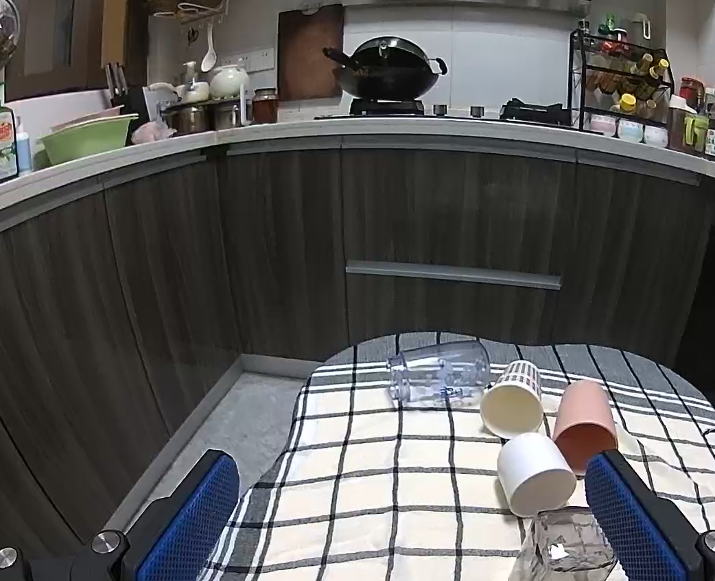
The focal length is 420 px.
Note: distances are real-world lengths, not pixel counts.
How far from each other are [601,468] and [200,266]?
1.193 metres

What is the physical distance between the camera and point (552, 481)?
0.324 meters

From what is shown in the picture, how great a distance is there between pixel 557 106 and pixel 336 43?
2.886ft

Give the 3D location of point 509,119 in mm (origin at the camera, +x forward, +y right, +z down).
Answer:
(1037, 400, -479)

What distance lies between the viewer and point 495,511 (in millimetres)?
355

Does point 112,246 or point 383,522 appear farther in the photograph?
point 112,246

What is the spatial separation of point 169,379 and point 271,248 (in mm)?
478

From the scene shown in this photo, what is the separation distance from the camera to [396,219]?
1.108m

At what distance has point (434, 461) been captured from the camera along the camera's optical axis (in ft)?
1.409

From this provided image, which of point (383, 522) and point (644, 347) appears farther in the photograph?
point (644, 347)

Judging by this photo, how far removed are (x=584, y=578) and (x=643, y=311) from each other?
1.039 meters

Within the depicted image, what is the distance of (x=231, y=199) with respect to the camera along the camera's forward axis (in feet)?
3.963

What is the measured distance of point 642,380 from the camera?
1.721 ft

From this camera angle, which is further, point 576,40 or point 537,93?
point 537,93

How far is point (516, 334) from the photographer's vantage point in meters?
1.137

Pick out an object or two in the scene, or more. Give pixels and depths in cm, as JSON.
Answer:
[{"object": "cream patterned cup", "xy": [513, 400], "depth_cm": 44.0}, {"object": "pink cup", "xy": [585, 428], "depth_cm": 39.1}, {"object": "grey floor strip", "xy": [239, 417], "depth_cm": 124.6}, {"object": "wok", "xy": [386, 71], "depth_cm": 111.3}, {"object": "white cup", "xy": [534, 476], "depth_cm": 32.1}, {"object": "checked cloth", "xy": [390, 555], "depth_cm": 32.0}]

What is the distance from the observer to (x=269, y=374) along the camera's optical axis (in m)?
1.442

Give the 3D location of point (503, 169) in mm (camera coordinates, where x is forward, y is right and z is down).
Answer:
(979, 356, -310)
